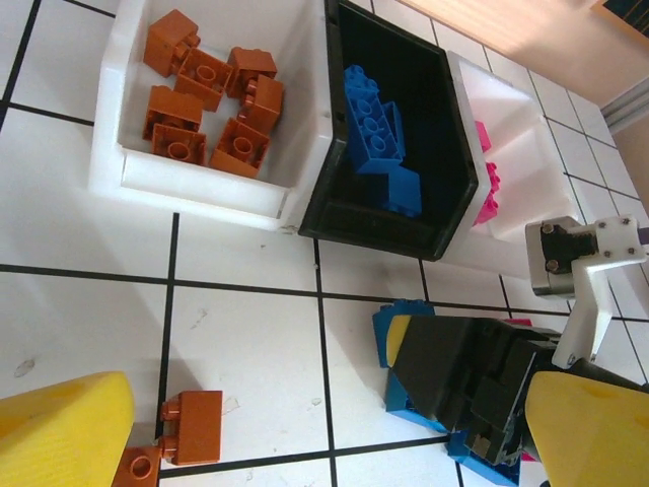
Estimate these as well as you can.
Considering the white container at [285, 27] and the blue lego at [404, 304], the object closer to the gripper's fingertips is the blue lego.
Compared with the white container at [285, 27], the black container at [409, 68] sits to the right in the photo.
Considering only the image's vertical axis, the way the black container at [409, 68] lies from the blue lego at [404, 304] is up.
